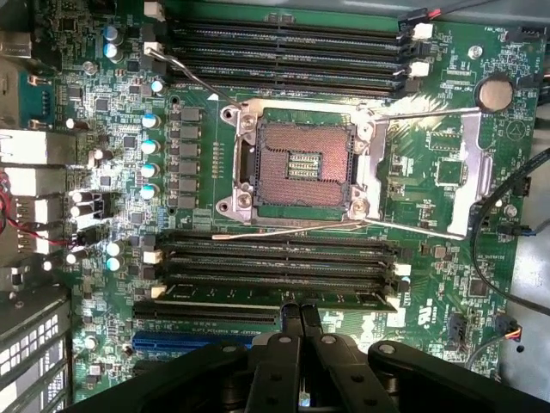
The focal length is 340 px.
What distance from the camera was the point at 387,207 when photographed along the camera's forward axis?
21.2cm

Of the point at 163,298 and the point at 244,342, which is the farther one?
the point at 244,342

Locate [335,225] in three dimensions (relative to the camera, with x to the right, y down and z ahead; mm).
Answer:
(37, 9, 206)

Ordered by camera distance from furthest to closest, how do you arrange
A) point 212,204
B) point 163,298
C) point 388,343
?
point 212,204, point 163,298, point 388,343

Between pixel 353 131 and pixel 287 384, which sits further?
pixel 353 131

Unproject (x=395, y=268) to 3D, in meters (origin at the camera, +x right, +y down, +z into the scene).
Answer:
(0.072, 0.034, 0.202)

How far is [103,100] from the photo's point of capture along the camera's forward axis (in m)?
0.199

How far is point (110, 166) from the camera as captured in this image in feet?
0.668

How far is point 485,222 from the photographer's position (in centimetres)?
20.7

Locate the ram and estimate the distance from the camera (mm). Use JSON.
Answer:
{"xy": [224, 298], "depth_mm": 192}

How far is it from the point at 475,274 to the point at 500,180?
6.2cm

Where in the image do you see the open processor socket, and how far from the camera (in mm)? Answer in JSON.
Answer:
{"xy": [296, 164], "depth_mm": 205}

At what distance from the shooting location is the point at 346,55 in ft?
0.647

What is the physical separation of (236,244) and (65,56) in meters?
0.150

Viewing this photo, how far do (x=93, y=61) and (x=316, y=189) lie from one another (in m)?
0.153

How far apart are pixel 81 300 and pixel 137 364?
0.055 metres

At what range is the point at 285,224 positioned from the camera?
21.0cm

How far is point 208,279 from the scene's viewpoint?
0.211m

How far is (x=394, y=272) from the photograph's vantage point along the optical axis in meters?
0.203
